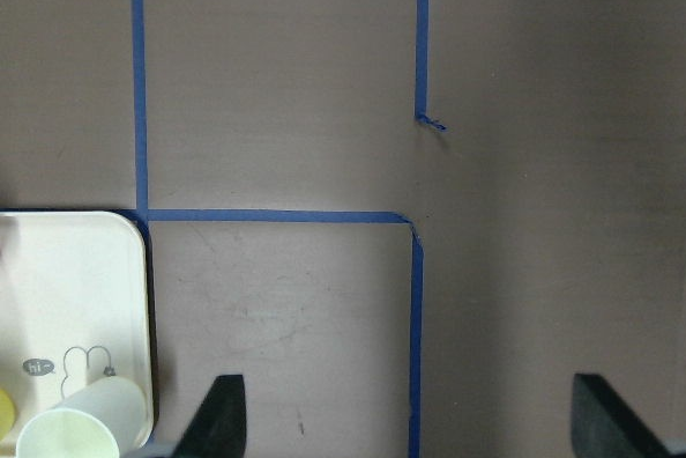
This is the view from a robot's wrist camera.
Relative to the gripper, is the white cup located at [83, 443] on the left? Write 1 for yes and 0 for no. 1
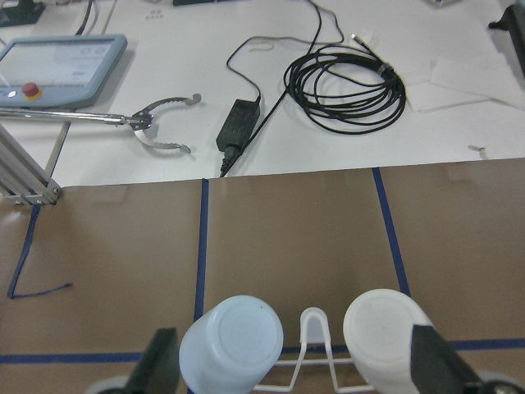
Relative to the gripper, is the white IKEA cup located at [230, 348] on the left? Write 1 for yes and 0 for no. 1
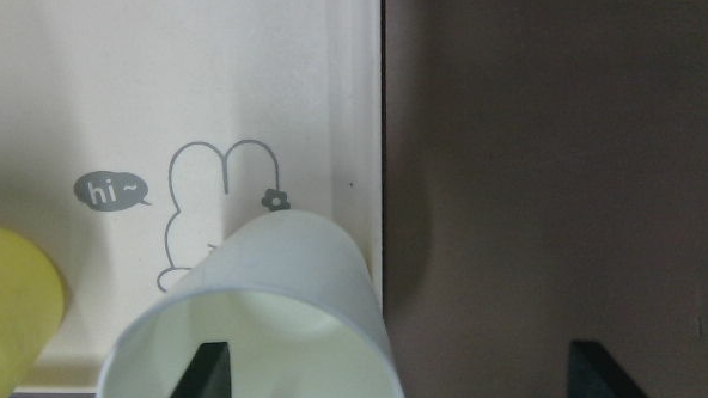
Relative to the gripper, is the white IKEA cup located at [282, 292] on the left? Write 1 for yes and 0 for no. 1
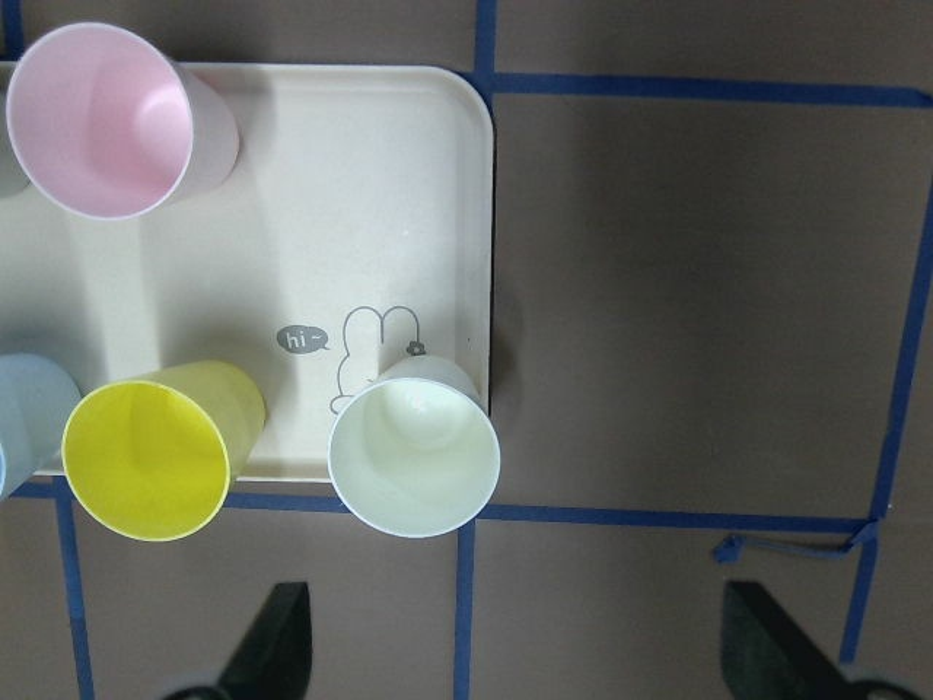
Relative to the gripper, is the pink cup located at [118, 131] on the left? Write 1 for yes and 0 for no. 1
